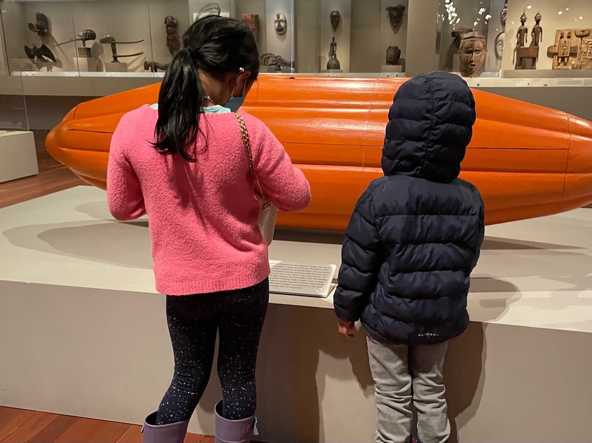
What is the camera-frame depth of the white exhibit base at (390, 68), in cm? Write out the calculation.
Edges: (380, 68), (402, 68)
Real size across the view ~ 17.7 cm
Apparent size = 402 - 380 = 22 px
Focal length ~ 520 px
Distance from the camera = focal length * real size / apparent size = 520 * 17.7 / 22 = 418.4 cm
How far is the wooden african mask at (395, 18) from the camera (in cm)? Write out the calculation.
Edges: (396, 4), (395, 30)
Real size across the view ~ 20.9 cm
Apparent size = sqrt((396 - 395)**2 + (30 - 4)**2) = 26 px
Distance from the camera = focal length * real size / apparent size = 520 * 20.9 / 26 = 418.0 cm
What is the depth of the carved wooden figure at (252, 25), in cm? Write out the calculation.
Edges: (257, 14), (257, 41)
Real size across the view ~ 23.7 cm
Apparent size = 41 - 14 = 27 px
Distance from the camera = focal length * real size / apparent size = 520 * 23.7 / 27 = 456.4 cm
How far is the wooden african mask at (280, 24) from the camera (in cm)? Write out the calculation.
Edges: (280, 12), (280, 35)
Real size across the view ~ 20.5 cm
Apparent size = 35 - 12 = 23 px
Distance from the camera = focal length * real size / apparent size = 520 * 20.5 / 23 = 463.5 cm
